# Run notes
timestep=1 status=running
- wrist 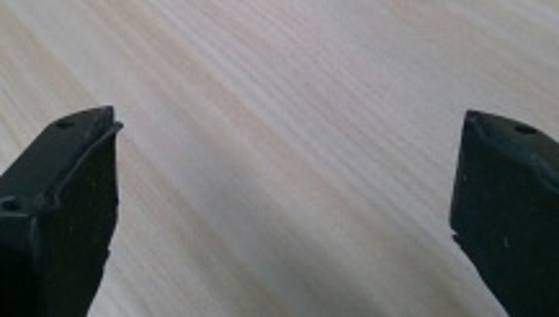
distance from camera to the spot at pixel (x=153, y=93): 15.0 cm.
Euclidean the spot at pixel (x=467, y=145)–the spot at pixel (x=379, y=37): 6.2 cm.
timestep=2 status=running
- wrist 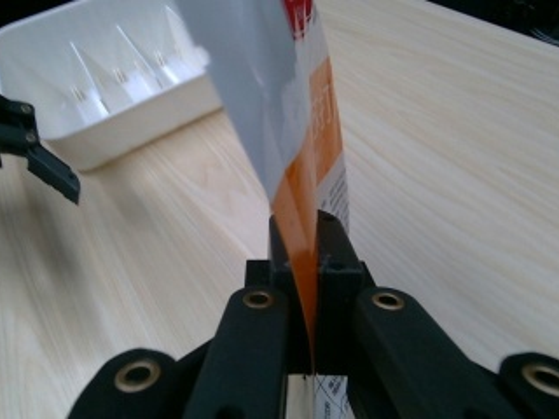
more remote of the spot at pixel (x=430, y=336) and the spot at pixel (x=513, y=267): The spot at pixel (x=513, y=267).
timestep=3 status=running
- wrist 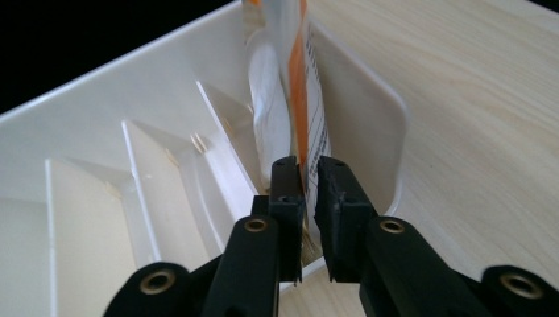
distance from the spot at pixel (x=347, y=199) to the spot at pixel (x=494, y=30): 26.3 cm.
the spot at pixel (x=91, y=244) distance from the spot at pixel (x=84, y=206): 2.7 cm.
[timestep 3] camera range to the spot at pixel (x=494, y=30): 24.2 cm.
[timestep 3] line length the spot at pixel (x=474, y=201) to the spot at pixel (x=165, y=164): 20.8 cm.
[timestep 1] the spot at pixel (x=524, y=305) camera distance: 8.2 cm.
